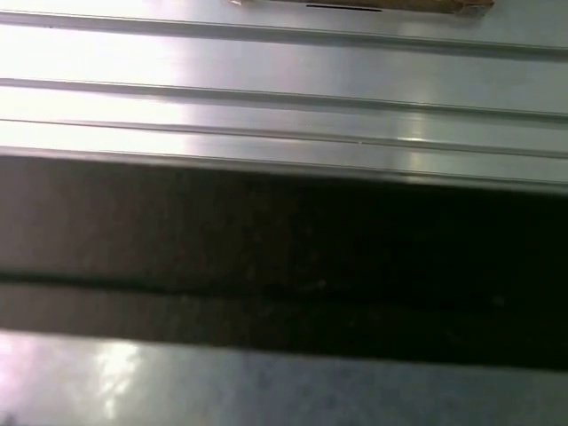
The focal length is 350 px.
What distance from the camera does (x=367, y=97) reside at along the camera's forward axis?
206 mm

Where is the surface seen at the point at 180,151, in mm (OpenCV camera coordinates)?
(-60, -39, 207)

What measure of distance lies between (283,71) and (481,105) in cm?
11.8

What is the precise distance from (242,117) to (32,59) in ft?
0.426

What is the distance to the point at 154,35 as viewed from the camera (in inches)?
8.11

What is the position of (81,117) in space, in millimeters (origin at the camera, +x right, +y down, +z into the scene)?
(-119, -59, 207)

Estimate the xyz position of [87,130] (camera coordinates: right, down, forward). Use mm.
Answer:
(-116, -52, 208)

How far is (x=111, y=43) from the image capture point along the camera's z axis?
0.206 meters

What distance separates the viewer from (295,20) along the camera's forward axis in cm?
20.4

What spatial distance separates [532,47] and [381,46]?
0.292ft

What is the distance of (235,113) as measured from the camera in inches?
8.15

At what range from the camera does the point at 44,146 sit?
0.208 metres

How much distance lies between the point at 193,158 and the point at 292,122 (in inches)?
2.42

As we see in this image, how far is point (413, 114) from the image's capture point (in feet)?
0.677

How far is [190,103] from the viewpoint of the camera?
20.7 cm

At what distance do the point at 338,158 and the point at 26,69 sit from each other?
0.192m

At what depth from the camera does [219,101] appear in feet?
0.679

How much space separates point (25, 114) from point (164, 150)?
0.284ft
